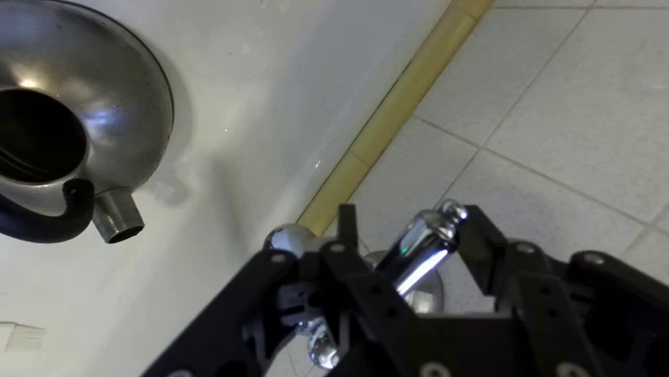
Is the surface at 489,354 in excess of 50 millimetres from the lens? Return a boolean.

True

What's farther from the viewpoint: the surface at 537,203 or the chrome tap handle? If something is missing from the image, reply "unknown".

The surface at 537,203

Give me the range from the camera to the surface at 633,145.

188 millimetres

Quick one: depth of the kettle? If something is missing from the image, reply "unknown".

323 millimetres

